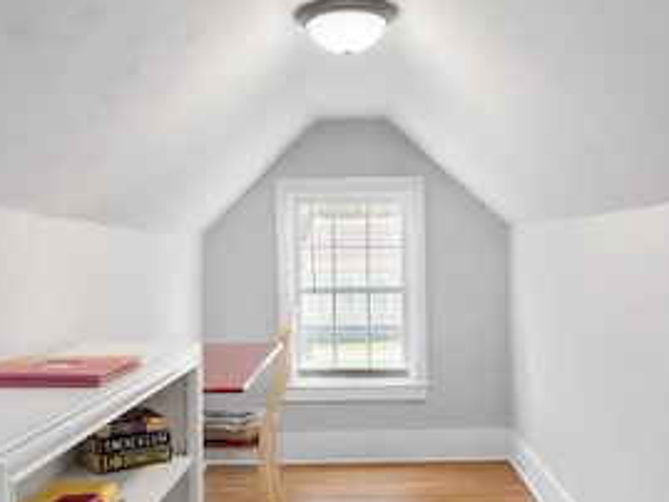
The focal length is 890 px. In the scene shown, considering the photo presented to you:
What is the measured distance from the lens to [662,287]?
2.88 meters

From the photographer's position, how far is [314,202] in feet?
19.4

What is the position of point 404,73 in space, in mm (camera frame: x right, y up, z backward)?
(323, 816, -4151)

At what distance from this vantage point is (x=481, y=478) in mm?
5190

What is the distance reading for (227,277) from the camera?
582 centimetres

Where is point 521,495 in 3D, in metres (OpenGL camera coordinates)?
(1.03, -1.35, -4.80)

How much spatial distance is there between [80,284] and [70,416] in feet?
5.49

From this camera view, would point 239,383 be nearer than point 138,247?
Yes

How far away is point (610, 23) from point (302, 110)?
3103mm

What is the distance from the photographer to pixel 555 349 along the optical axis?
4.46 metres

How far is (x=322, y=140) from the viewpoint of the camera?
227 inches

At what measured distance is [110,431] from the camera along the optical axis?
2785 millimetres

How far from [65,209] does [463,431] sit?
11.1 ft

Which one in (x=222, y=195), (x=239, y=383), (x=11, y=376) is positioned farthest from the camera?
(x=222, y=195)

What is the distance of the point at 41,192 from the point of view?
9.19 ft

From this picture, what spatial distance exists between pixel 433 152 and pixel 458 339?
124cm

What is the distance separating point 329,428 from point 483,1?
146 inches

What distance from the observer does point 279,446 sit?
18.5ft

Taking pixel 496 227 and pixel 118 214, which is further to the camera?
pixel 496 227

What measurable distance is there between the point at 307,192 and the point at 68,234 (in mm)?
2684

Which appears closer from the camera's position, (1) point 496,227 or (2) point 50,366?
(2) point 50,366

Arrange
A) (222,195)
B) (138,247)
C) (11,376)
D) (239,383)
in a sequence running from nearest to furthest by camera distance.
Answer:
1. (11,376)
2. (239,383)
3. (138,247)
4. (222,195)

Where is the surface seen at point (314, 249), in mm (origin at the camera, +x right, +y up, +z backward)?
(-133, 1, -5948)
